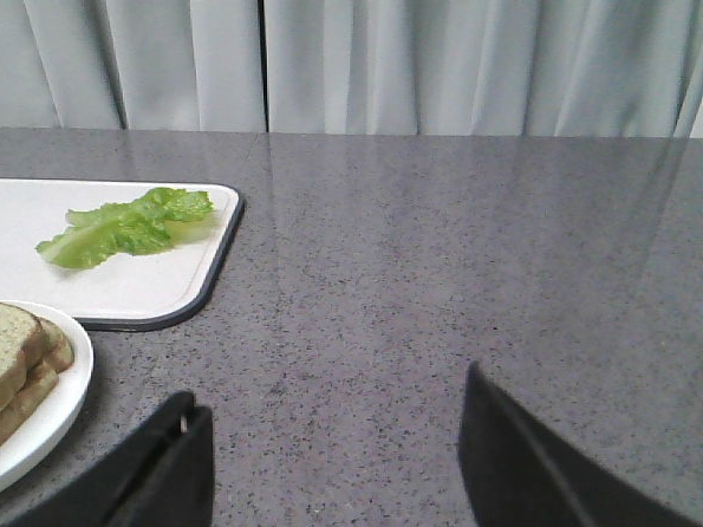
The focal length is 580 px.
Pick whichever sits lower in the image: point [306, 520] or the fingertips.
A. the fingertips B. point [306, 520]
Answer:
B
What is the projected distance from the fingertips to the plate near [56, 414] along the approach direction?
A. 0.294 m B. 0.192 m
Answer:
B
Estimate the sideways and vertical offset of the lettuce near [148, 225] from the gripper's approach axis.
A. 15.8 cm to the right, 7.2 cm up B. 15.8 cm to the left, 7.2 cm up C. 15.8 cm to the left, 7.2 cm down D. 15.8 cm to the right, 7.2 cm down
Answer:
C
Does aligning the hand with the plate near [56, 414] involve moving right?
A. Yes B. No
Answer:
B
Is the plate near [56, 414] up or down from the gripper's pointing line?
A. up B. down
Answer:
B
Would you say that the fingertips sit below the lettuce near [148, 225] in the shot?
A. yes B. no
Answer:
A
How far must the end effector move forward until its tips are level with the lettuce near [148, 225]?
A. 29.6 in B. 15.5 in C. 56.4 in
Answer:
B
